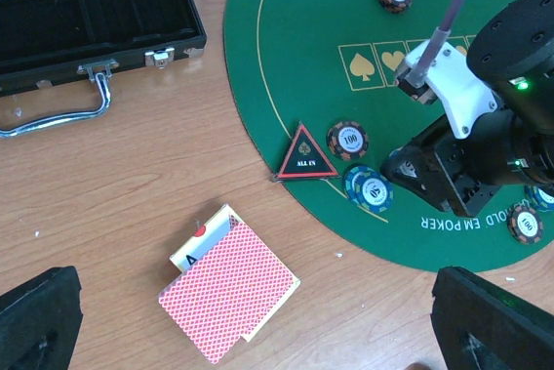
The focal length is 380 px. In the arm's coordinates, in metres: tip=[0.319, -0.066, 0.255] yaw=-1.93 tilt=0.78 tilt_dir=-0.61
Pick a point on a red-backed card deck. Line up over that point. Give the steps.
Red-backed card deck: at (225, 297)
Spot straight below the gripper: (191, 283)
Offset right in the image: about 0.027 m
Offset up in the image: about -0.010 m
Image right, in the arm's axes = (cos(yaw), sin(yaw)) = (cos(-1.93), sin(-1.93)) = (-0.352, -0.936)
Image up, in the arm's axes = (-sin(yaw), cos(yaw)) = (0.936, -0.352)
Move = offset right * image right + offset up * image up = 0.027 * (-0.352, -0.936) + (-0.010) * (0.936, -0.352) = (-0.019, -0.022) m
Target = tip + move = (0.319, -0.066) + (-0.019, -0.022) = (0.300, -0.088) m
Distance to move = sqrt((-0.019)^2 + (-0.022)^2) = 0.029 m
Lined up to begin with (within 0.02 m)? 0.029 >= 0.02, so no
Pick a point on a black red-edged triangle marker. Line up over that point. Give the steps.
Black red-edged triangle marker: at (306, 161)
Spot straight below the gripper: (191, 283)
Offset right in the image: about 0.105 m
Offset up in the image: about 0.110 m
Image right, in the arm's axes = (cos(yaw), sin(yaw)) = (cos(-1.93), sin(-1.93)) = (-0.352, -0.936)
Image up, in the arm's axes = (-sin(yaw), cos(yaw)) = (0.936, -0.352)
Move = offset right * image right + offset up * image up = 0.105 * (-0.352, -0.936) + 0.110 * (0.936, -0.352) = (0.066, -0.137) m
Target = tip + move = (0.319, -0.066) + (0.066, -0.137) = (0.385, -0.203) m
Distance to move = sqrt(0.066^2 + (-0.137)^2) = 0.152 m
Lined up to begin with (within 0.02 m)? 0.152 >= 0.02, so no
